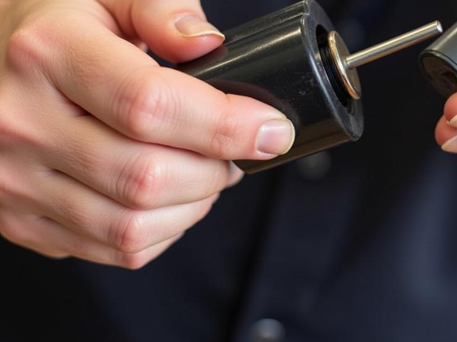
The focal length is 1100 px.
Please estimate the real-world length of the metal plunger pin at pixel x=372, y=53, taking its longest visible dimension. approx. 0.038 m
Tell me if the black cylindrical component at pixel x=286, y=78 is wider than 0.1 m. no
How far into the scene is the metal tool shaft at pixel x=393, y=45, counting from the camera? approx. 0.373 m
